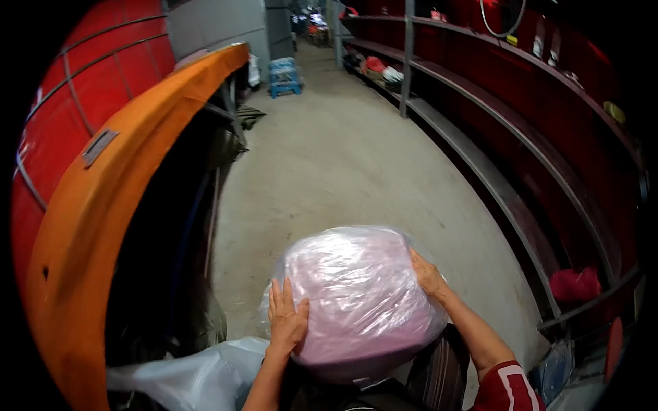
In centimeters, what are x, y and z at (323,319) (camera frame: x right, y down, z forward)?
(-1.8, 18.9, 37.4)

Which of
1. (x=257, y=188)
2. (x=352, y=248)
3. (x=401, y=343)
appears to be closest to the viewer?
(x=401, y=343)

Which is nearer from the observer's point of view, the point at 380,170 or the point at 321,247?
the point at 321,247

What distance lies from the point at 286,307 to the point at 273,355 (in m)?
0.102

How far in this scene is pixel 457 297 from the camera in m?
0.354

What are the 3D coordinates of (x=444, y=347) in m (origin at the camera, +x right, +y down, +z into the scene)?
(0.256, 0.289, 0.368)

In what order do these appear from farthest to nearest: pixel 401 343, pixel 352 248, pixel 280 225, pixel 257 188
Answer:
1. pixel 257 188
2. pixel 280 225
3. pixel 352 248
4. pixel 401 343

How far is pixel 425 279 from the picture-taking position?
39.7cm

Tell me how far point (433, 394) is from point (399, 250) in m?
0.355

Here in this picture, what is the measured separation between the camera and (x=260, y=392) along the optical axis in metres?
0.259

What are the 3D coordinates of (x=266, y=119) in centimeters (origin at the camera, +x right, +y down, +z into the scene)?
(-66.8, -103.6, 187.6)

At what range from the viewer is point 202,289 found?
0.846 m

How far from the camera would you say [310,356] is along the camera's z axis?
0.341 m

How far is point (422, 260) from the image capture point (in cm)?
43.5

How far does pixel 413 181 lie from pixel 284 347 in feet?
4.044

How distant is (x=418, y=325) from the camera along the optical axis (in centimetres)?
35.5

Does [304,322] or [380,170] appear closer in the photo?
[304,322]

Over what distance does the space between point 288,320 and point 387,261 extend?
22.9 centimetres

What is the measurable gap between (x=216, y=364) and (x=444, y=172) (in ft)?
5.186

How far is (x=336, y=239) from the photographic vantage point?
0.452 metres

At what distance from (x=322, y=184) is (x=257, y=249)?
544 mm

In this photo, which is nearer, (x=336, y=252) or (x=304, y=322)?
(x=304, y=322)

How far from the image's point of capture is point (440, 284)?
0.388m
